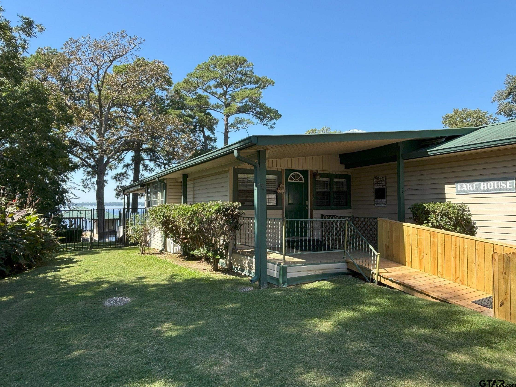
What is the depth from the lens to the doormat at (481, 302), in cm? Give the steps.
Opposite edges: (472, 302), (492, 296)
True size across the view ≈ 29.5 cm
Size in pixels = √((492 − 472)² + (302 − 296)²) = 21 px
Focal length ≈ 310 px
Distance = focal length × true size / size in pixels = 310 × 29.5 / 21 = 435.5 cm
